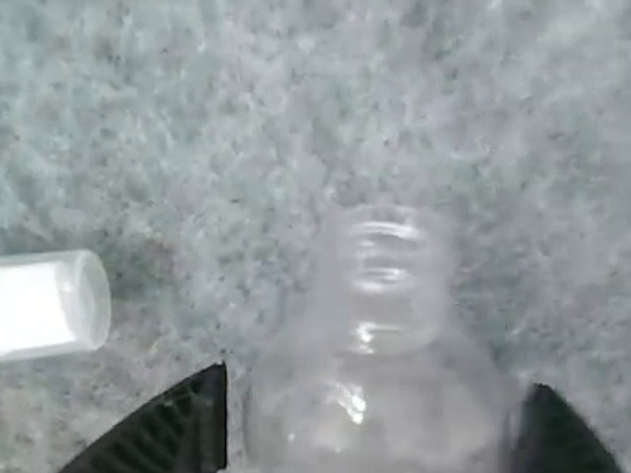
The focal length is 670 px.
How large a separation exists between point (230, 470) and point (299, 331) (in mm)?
38

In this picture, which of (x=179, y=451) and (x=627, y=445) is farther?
(x=627, y=445)

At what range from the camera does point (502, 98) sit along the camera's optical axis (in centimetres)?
11.7

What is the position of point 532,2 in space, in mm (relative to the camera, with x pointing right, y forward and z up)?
(35, 112, 37)

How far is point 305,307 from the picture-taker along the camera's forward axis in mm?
125

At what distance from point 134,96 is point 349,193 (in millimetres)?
41

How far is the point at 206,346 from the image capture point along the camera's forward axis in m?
0.130

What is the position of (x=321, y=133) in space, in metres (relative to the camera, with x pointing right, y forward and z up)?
(0.001, 0.118, 0.018)

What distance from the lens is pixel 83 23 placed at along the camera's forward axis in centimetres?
11.2

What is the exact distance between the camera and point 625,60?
11.6 centimetres

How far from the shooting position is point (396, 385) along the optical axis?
0.118 meters

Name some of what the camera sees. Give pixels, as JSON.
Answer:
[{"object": "uncapped bottle", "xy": [376, 416]}]

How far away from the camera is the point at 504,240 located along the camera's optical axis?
12.5 cm

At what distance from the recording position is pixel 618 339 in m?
0.131

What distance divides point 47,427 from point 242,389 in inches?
1.64

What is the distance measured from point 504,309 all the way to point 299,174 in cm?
4.7
